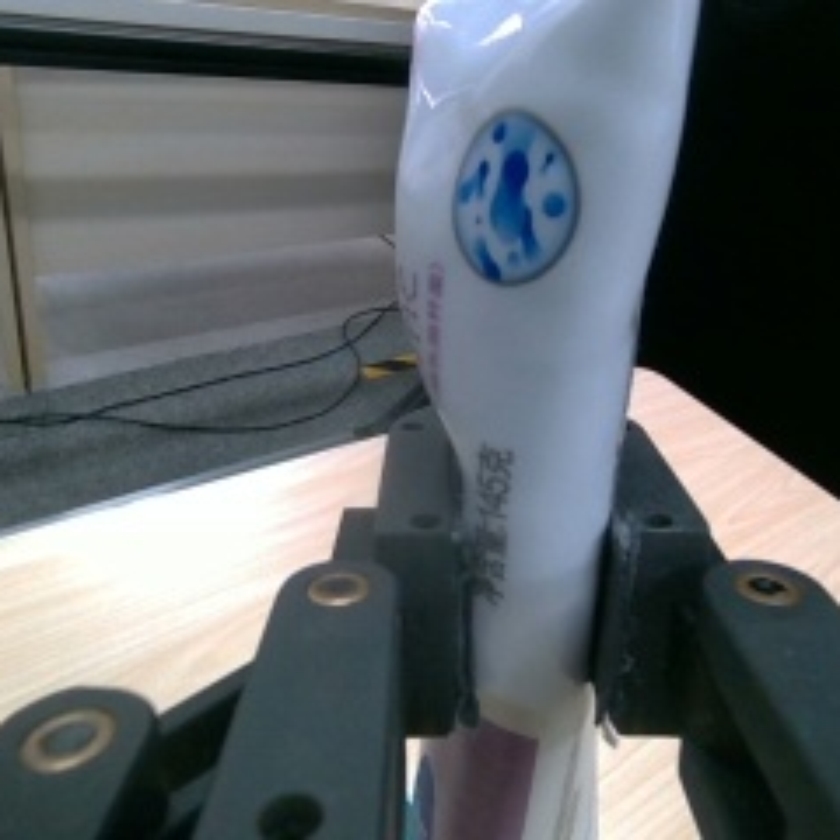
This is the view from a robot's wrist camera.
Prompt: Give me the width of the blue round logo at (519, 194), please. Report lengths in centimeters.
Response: A grasp on the blue round logo at (519, 194) requires a jaw opening of about 1.1 centimeters.

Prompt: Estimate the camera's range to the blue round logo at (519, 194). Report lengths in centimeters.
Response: Along the camera's viewing axis, the blue round logo at (519, 194) is 6.6 centimeters out.

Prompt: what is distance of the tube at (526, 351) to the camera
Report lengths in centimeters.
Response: The camera sees the tube at (526, 351) at a depth of 7.2 centimeters.

